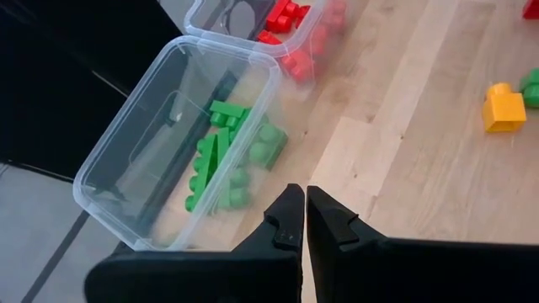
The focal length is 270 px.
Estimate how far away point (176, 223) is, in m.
0.444
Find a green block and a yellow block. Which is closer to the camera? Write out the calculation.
Green block: pixel (227, 108), depth: about 45.8 cm
Yellow block: pixel (504, 112), depth: about 32.5 cm
Comparison: 32.5 < 45.8
Closer: yellow block
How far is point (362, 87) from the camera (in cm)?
43.0
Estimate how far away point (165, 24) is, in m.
1.491
